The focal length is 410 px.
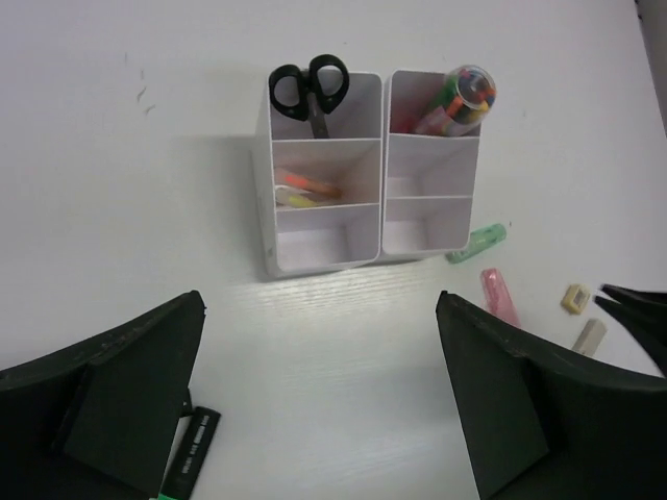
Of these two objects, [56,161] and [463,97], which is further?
[56,161]

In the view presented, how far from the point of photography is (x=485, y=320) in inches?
4.37

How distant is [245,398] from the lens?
1.257ft

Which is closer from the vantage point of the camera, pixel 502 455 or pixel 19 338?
pixel 502 455

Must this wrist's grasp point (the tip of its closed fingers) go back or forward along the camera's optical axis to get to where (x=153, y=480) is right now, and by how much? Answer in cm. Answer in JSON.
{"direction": "back", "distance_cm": 4.0}

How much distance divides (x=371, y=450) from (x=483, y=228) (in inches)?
11.12

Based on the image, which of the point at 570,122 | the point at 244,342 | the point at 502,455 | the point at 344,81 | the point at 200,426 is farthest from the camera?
the point at 570,122

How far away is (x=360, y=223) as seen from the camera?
0.40 meters

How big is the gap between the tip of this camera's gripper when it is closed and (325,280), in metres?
0.28

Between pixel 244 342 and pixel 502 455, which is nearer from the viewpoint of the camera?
pixel 502 455

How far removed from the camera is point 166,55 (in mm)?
413

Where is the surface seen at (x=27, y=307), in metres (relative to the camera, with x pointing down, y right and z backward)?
(0.049, -0.263, -0.342)

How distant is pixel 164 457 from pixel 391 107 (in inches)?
13.25

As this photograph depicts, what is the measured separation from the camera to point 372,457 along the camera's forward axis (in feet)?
1.34

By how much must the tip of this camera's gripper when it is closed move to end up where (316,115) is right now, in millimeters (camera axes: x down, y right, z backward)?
(-134, -11, -200)

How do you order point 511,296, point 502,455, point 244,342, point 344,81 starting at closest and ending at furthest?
point 502,455 < point 344,81 < point 244,342 < point 511,296

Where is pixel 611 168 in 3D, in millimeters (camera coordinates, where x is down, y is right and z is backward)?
(-119, 396, -584)

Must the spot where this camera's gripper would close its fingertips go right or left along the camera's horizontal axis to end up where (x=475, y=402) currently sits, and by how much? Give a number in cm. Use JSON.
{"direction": "right", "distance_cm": 4.5}

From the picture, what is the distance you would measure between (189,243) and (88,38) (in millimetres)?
223

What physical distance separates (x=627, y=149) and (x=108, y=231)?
2.279ft

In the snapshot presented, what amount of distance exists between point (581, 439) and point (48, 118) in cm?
45.8

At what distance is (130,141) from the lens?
390mm

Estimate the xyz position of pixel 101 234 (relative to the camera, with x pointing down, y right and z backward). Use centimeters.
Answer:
(-1.4, -21.5, -36.9)

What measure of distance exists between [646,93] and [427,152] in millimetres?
491

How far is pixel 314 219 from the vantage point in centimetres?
37.7

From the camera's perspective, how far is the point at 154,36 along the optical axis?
0.41 metres

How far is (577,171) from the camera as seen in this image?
56.3 centimetres
